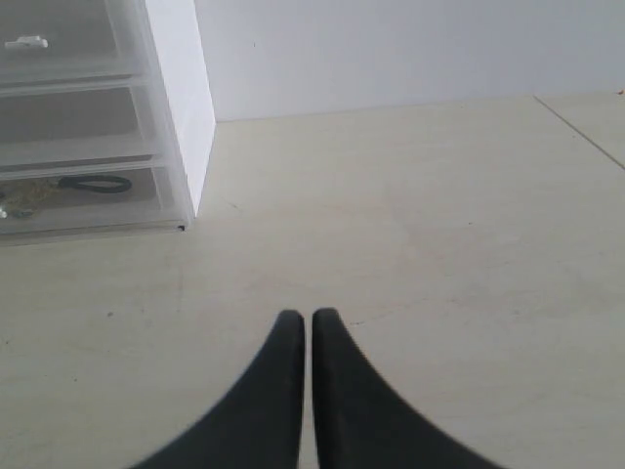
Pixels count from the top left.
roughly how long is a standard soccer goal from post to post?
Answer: a full-size soccer goal is about 7.32 metres wide between the posts.
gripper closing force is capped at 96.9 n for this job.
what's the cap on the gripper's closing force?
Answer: the closing force is capped at 96.9 n.
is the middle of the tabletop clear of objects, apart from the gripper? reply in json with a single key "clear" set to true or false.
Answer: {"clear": true}
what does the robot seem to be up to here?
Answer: it's probably working with the storage unit on the left, though the gripper isn't touching anything yet.
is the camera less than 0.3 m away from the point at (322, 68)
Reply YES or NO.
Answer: NO
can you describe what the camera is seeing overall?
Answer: it's a mostly bare, pale tabletop with a white wall or panel behind it. a whitish, see-through stack of compartments stands at the left, with a dark loop and some tan and shiny bits in the bottom one. two dark, pointed gripper fingers reach in from the bottom of the view.
